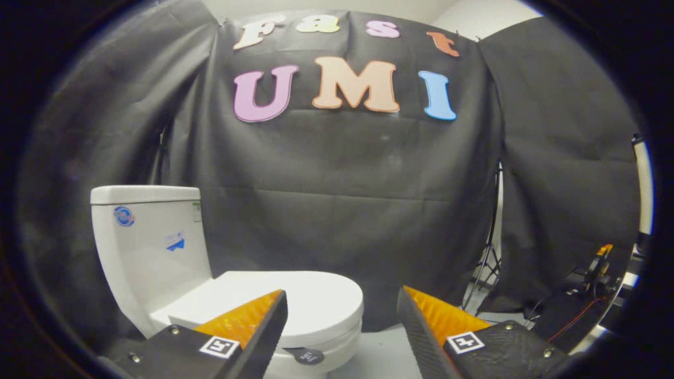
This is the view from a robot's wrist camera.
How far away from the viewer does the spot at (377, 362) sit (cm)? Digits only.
50.6
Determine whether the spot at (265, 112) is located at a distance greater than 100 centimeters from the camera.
Nope.
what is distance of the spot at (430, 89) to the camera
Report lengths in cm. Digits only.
83.5
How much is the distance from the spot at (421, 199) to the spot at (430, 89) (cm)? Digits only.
59.8
